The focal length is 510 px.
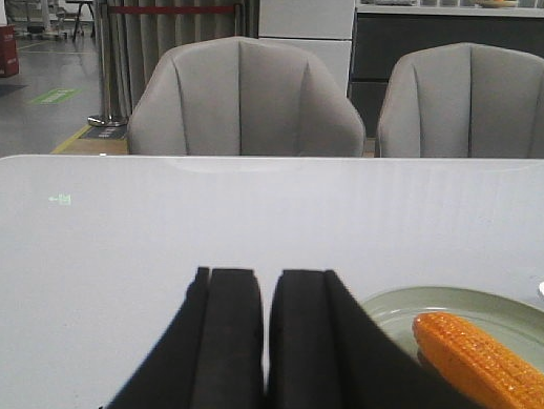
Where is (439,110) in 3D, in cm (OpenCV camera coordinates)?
(37.9, -21.2, 116.5)

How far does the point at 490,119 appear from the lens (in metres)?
1.175

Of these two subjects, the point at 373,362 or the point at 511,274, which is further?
the point at 511,274

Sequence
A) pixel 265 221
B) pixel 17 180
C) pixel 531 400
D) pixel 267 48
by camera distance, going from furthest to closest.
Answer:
pixel 267 48
pixel 17 180
pixel 265 221
pixel 531 400

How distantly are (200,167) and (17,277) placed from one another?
36.5cm

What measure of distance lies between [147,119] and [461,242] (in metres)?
0.653

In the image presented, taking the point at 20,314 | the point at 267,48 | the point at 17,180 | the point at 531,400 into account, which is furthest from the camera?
the point at 267,48

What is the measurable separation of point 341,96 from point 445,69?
0.880ft

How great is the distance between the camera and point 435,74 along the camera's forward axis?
1.161m

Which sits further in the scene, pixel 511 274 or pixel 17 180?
pixel 17 180

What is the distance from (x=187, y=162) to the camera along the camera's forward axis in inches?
32.91

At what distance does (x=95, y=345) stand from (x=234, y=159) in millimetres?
494

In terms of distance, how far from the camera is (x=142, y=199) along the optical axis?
2.256 feet

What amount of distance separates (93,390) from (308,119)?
82.5 cm

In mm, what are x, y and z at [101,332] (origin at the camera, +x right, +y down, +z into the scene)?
(-139, 104, 426)

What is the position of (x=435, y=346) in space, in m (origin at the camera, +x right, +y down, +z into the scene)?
(0.118, 0.102, 0.378)

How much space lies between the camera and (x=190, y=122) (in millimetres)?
1093

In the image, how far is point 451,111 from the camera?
46.27 inches

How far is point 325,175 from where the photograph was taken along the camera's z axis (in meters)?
0.805

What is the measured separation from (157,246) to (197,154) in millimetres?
563

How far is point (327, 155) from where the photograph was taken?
3.585 ft

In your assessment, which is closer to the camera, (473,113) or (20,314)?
(20,314)

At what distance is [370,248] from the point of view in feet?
1.895
